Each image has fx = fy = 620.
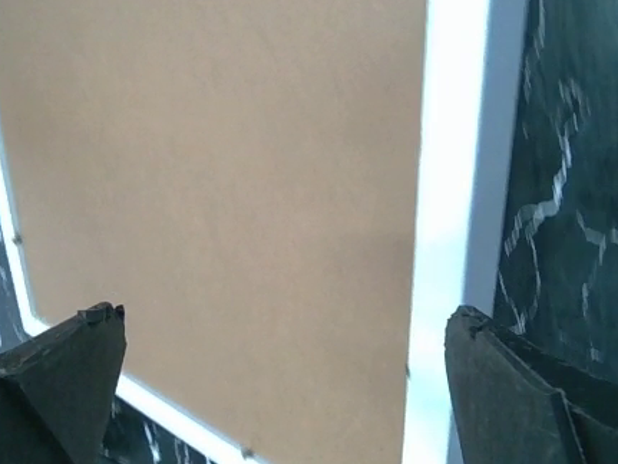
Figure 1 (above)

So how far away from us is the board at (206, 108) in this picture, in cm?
25.9 cm.

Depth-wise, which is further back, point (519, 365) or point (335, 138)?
Point (335, 138).

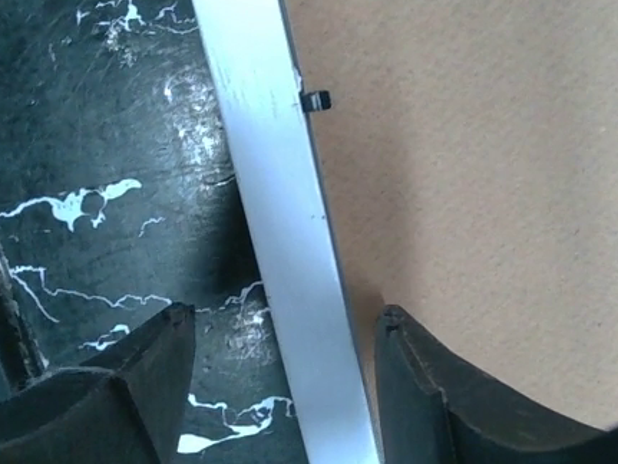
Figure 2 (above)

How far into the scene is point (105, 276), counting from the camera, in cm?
17.6 cm.

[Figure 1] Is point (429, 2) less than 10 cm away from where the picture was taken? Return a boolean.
False

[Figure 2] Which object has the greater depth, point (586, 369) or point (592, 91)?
Point (586, 369).

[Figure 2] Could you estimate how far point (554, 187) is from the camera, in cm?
14.7 cm.

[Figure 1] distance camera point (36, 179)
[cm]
38.0 cm.

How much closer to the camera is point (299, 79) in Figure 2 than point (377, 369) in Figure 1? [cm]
8.9 cm.

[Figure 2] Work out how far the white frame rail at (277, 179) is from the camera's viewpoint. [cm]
15.7 cm.

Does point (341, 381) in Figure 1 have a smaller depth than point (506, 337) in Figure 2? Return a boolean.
False

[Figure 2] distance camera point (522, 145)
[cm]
14.5 cm.

